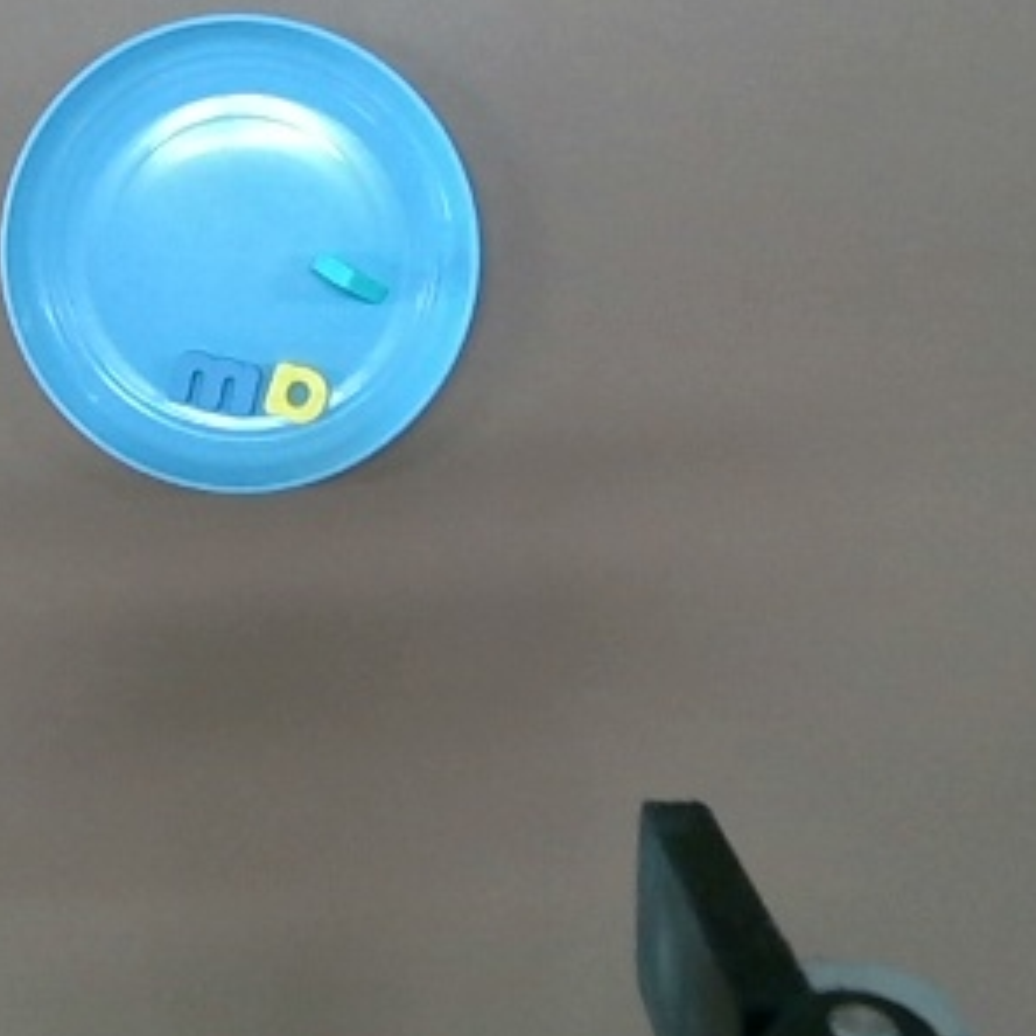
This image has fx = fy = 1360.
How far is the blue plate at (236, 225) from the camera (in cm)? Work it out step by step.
True size ≈ 19.6 cm
Opposite edges: (239, 15), (239, 491)
Size in pixels = 491 - 15 = 476 px
Depth = focal length * true size / size in pixels = 1360 * 19.6 / 476 = 56.0 cm
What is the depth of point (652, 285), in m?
0.582
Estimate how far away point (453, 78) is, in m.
0.571
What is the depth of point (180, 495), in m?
0.593
